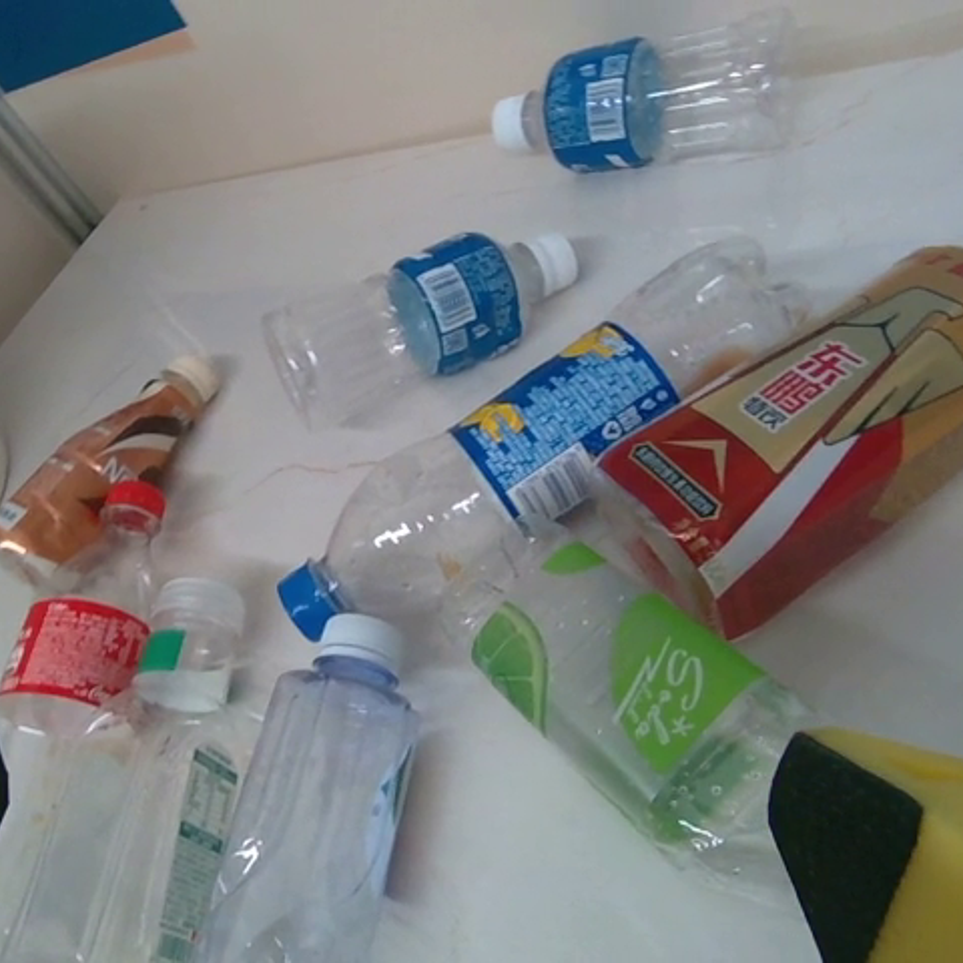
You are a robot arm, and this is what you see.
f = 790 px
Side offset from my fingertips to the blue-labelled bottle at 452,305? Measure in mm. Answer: 32 millimetres to the right.
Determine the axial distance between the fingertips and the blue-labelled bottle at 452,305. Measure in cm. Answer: 29.8 centimetres.
